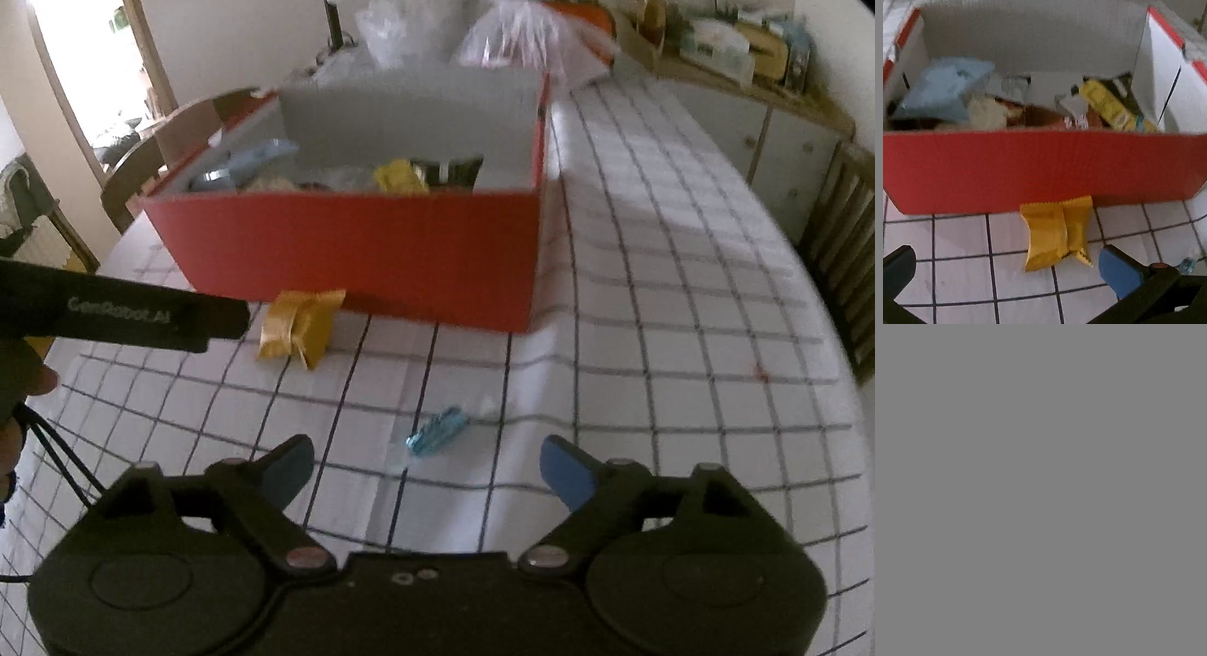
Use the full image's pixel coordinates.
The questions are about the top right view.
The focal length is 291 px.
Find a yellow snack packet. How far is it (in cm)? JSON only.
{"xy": [1058, 233], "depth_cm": 20.9}
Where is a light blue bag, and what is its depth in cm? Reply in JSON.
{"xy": [944, 91], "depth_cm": 20.0}
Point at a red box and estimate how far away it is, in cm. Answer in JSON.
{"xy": [1041, 169], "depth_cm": 18.6}
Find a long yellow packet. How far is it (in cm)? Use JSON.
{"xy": [1111, 104], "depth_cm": 23.6}
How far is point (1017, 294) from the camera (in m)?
0.21
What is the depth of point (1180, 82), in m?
0.24
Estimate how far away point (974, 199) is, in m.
0.22
